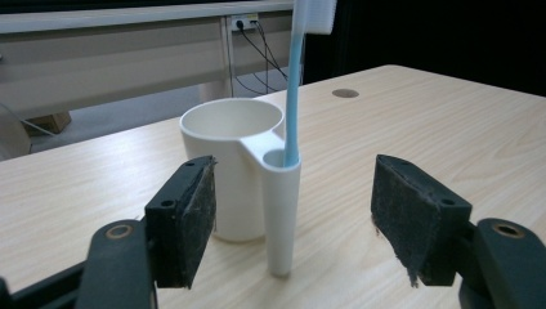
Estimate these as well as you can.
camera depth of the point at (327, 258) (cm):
21
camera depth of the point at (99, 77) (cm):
126
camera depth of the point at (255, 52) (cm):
155
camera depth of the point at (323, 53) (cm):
140
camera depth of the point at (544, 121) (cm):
39
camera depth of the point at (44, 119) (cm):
167
